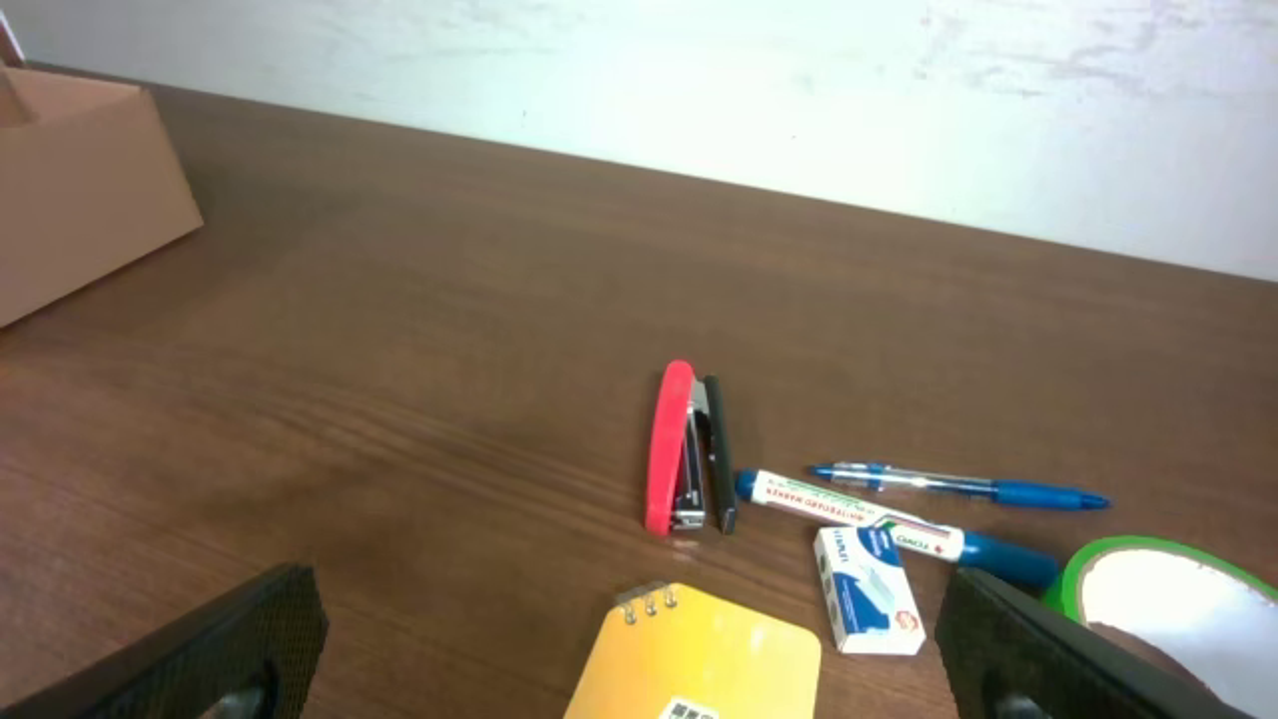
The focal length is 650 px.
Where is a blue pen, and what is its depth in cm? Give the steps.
Position in the image: (959, 486)
Edges: (807, 468), (1109, 504)
Apparent span = √((1109 − 807)² + (504 − 468)²) = 304 px
Actual span ≈ 14.5 cm
Distance from the camera = focal length × actual span ÷ apparent span = 650 × 14.5 ÷ 304 = 31.0 cm
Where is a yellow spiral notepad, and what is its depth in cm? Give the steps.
Position in the image: (697, 670)
Edges: (592, 651), (821, 651)
Apparent span = 821 − 592 = 229 px
Actual span ≈ 8.5 cm
Distance from the camera = focal length × actual span ÷ apparent span = 650 × 8.5 ÷ 229 = 24.1 cm
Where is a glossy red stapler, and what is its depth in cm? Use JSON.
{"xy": [679, 450], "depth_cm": 30.9}
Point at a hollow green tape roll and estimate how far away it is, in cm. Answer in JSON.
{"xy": [1179, 598], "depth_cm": 24.4}
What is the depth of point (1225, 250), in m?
0.51
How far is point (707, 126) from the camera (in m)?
0.59
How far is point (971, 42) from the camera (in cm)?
49.1
